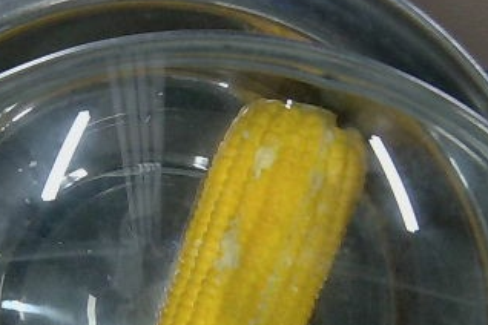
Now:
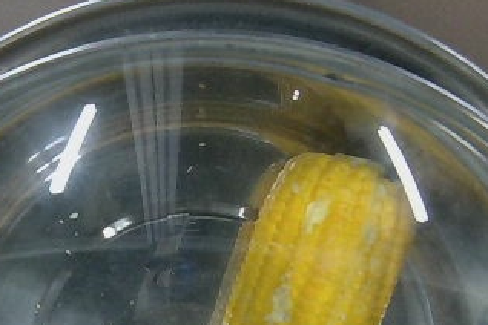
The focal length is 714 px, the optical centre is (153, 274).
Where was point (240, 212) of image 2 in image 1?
[193, 160]
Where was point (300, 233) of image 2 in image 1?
[248, 179]
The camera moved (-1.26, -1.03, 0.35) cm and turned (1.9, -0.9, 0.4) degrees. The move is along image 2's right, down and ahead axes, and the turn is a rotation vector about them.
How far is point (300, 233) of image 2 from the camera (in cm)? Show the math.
In image 1: (248, 179)
Lens distortion: small
Without the rotation = (248, 179) rotated by (-1.9, 0.9, -0.4) degrees = (258, 202)
Shift in x = 258 − 300 = -42 px
Pixels from centre = 258 − 153 = 105 px
Depth = (focal length × move right − pixels from centre × move ahead) ÷ shift = (714 × (-1.26) − 105 × 0.35) ÷ (-42) = (-899.64 − 36.75) ÷ (-42) = -936.39 ÷ (-42) = 22.3 cm
